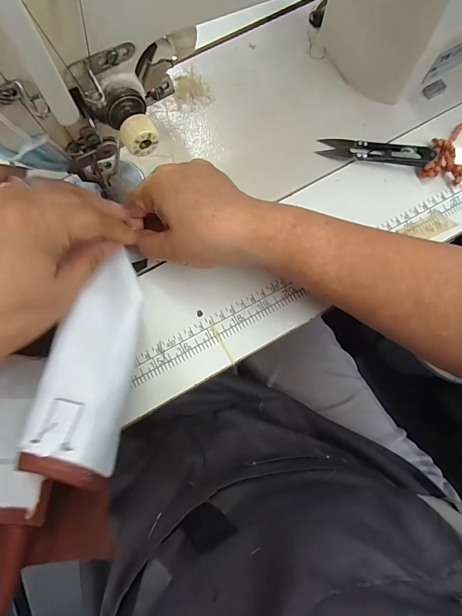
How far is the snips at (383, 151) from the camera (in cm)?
32.4
